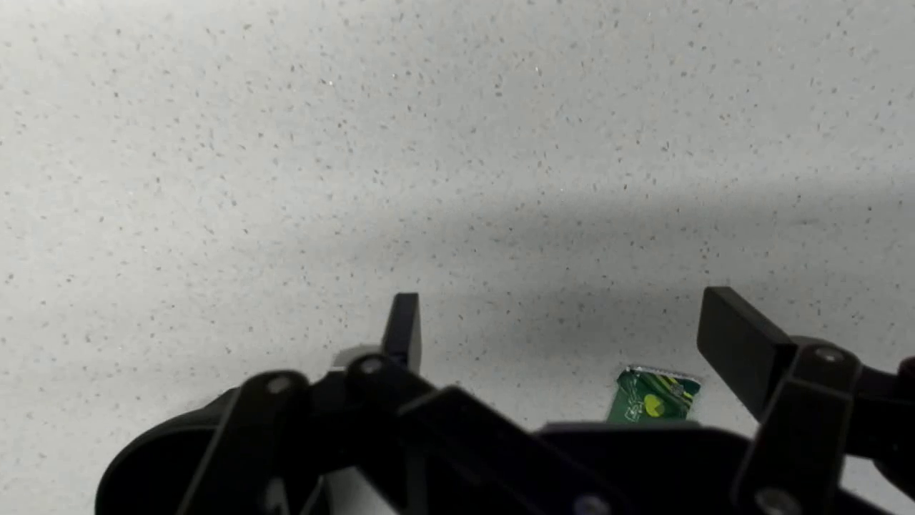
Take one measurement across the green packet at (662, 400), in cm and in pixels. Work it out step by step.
Actual size ~ 4.8 cm
Opposite edges: (617, 392), (691, 406)
Apparent size = sqrt((691 - 617)**2 + (406 - 392)**2) = 75 px
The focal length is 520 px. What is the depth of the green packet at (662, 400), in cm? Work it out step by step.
Distance from the camera = focal length * actual size / apparent size = 520 * 4.8 / 75 = 33.3 cm
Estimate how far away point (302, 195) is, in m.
0.293
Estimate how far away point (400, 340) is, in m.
0.127
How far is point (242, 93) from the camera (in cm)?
27.5
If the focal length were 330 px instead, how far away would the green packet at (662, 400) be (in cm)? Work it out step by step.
Distance from the camera = focal length * actual size / apparent size = 330 * 4.8 / 75 = 21.1 cm
